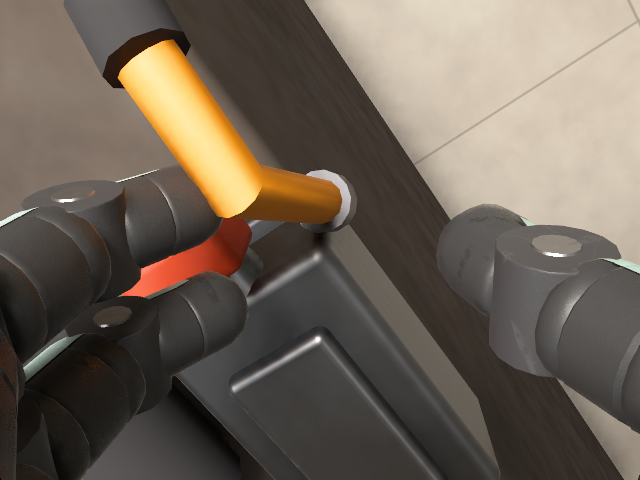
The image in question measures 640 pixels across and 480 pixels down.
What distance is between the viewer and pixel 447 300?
50.3 centimetres

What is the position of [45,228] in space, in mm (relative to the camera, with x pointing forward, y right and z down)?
(110, -51, -2)

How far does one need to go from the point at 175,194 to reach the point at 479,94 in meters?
0.902

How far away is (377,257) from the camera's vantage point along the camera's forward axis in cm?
35.8

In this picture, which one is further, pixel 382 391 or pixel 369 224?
pixel 369 224

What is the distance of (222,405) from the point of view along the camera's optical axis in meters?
0.227

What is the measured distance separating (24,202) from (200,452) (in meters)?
0.200

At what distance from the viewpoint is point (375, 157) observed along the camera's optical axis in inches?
23.97

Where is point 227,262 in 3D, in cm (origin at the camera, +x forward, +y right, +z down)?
(18.3, -2.9, 0.7)

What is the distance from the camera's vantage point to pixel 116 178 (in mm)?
280

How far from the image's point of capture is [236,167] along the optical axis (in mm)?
136

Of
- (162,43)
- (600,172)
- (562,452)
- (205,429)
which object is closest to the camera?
(162,43)

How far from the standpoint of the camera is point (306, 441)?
0.223m

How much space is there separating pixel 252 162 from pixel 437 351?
0.509 feet

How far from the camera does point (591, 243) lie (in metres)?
0.122

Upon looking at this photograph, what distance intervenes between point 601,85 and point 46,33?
0.907 metres

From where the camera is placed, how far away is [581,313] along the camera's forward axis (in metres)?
0.105

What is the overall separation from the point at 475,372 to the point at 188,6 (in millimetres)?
310

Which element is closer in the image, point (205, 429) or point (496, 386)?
point (205, 429)

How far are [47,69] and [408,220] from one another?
1.216 feet

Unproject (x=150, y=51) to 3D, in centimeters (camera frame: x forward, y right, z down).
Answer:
(13.0, -3.7, -4.1)

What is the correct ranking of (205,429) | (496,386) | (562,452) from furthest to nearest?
(562,452)
(496,386)
(205,429)

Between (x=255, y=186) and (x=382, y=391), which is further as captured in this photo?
(x=382, y=391)
